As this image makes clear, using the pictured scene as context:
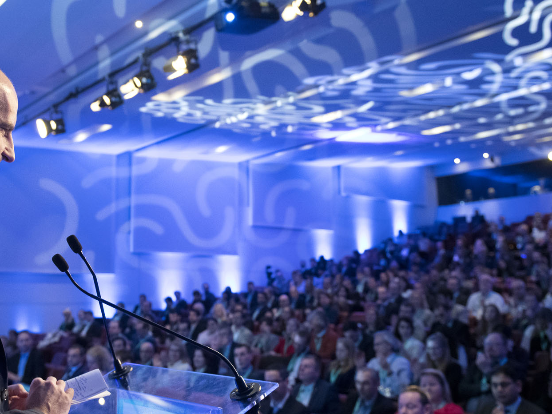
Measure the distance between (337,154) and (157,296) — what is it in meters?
4.45

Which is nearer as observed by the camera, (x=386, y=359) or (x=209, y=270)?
(x=386, y=359)

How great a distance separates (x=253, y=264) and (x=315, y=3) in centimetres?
863

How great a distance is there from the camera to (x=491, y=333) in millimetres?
5493

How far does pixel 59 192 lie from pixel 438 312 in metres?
6.99

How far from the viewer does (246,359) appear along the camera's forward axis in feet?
19.5

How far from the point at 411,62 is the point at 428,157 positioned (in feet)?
23.3

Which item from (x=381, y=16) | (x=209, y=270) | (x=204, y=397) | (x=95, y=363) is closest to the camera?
(x=204, y=397)

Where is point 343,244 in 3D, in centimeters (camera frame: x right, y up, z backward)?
(146, -82, -1439)

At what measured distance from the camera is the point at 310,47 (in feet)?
22.5

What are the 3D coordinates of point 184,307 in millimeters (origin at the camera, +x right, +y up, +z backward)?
(-1614, -1755, -11205)

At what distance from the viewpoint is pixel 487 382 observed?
514cm

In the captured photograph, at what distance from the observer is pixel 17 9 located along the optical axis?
214 inches

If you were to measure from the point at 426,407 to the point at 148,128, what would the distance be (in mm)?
7278

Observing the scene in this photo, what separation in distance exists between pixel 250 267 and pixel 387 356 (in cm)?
748

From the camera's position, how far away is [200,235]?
12508 mm

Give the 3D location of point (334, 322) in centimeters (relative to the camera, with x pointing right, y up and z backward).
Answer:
(76, -154, -872)

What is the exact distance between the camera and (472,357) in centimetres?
619

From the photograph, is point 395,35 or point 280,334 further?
point 280,334

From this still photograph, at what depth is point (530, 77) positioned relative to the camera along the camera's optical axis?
27.2 ft

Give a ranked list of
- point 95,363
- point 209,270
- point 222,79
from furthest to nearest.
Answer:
point 209,270, point 222,79, point 95,363

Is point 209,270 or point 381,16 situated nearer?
point 381,16

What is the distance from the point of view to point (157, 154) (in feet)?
39.1
